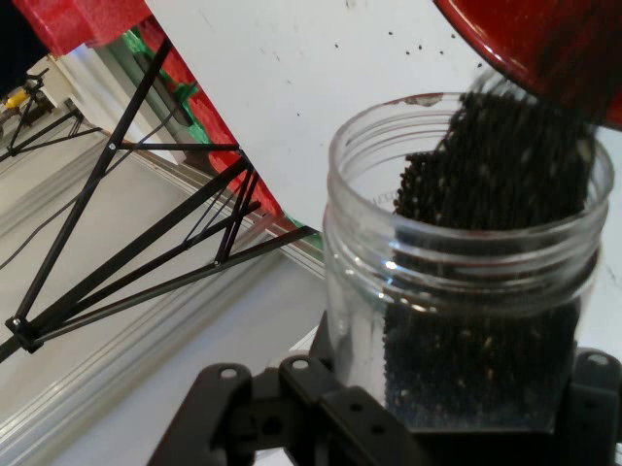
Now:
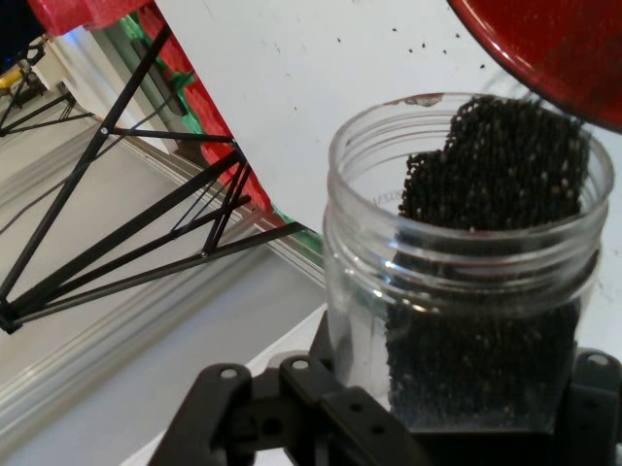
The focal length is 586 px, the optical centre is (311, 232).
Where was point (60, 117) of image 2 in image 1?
[70, 134]
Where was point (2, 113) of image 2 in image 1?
[12, 132]
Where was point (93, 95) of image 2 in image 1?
[100, 110]
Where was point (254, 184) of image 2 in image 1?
[263, 190]
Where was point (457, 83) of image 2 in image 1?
[456, 82]
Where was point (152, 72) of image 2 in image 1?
[156, 84]
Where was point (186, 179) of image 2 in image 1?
[196, 188]
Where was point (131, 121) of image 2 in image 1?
[139, 135]
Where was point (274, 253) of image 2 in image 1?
[288, 258]
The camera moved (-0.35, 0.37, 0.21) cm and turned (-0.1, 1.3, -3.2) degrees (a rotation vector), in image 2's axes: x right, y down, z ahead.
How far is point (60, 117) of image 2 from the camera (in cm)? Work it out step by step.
Same point in image 1: (70, 134)
Lens distortion: small
Without the rotation = (70, 134) rotated by (0.1, -1.3, 3.2) degrees = (60, 118)
Shift in y = 118 − 117 = 1 px, too small to triangulate
Estimated depth ≈ 272.0 cm
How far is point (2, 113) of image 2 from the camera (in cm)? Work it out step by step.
Same point in image 1: (12, 132)
Lens distortion: small
Without the rotation = (12, 132) rotated by (0.1, -1.3, 3.2) degrees = (1, 113)
Shift in x = 1 − 2 = -1 px, too small to triangulate
Estimated depth ≈ 282.6 cm
